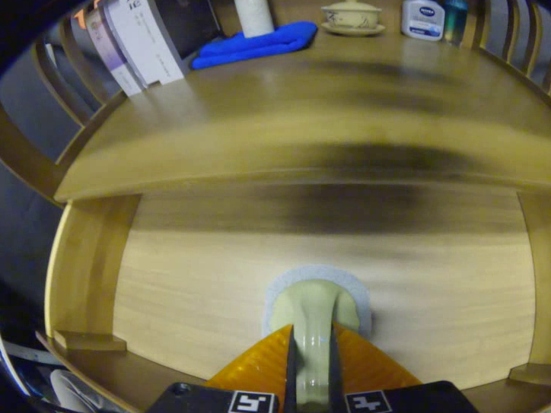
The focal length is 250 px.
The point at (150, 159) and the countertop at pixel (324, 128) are 129 millimetres apart.
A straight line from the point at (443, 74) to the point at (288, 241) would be 260 millimetres long.
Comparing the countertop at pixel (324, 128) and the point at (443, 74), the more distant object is the point at (443, 74).
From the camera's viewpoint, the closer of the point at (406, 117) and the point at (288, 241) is the point at (406, 117).
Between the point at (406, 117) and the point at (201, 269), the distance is 247 millimetres.
